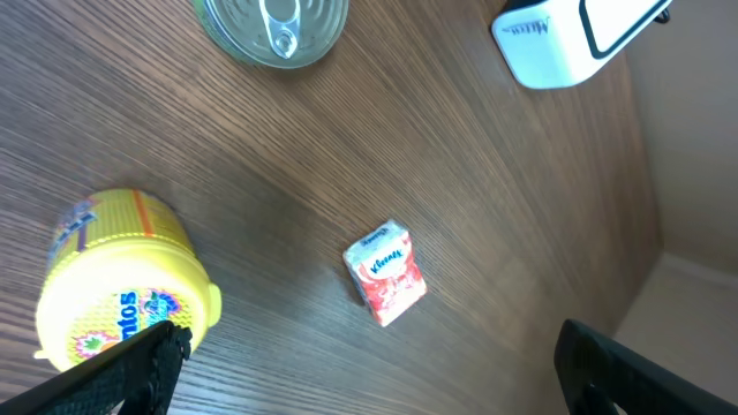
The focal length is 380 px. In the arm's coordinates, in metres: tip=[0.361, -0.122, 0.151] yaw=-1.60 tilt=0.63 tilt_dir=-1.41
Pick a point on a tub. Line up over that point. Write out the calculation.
Tub: pixel (117, 293)
Where the gripper would land: (206, 186)
Error right in the image ≈ -0.051 m
Error up in the image ≈ -0.005 m
Image right, in the arm's axes = (cos(yaw), sin(yaw)) = (cos(-1.60), sin(-1.60)) = (-0.029, -1.000)
Image up, in the arm's axes = (-sin(yaw), cos(yaw)) = (1.000, -0.029)
Move = error right × image right + error up × image up = -0.051 × (-0.029, -1.000) + (-0.005) × (1.000, -0.029) = (-0.004, 0.051) m
New position = tip + move = (0.361, -0.122) + (-0.004, 0.051) = (0.357, -0.071) m
Length of the move = √((-0.004)² + 0.051²) = 0.051 m
Lined up before the move (within 0.02 m)? 0.051 ≥ 0.02, so no
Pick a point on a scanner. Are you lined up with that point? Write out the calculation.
Scanner: pixel (565, 40)
Where the gripper would land: (206, 186)
Error right in the image ≈ 0.261 m
Error up in the image ≈ 0.091 m
Image right, in the arm's axes = (cos(yaw), sin(yaw)) = (cos(-1.60), sin(-1.60)) = (-0.029, -1.000)
Image up, in the arm's axes = (-sin(yaw), cos(yaw)) = (1.000, -0.029)
Move = error right × image right + error up × image up = 0.261 × (-0.029, -1.000) + 0.091 × (1.000, -0.029) = (0.083, -0.264) m
New position = tip + move = (0.361, -0.122) + (0.083, -0.264) = (0.444, -0.386) m
Length of the move = √(0.083² + (-0.264)²) = 0.277 m
Lined up (within 0.02 m)? 0.277 ≥ 0.02, so no
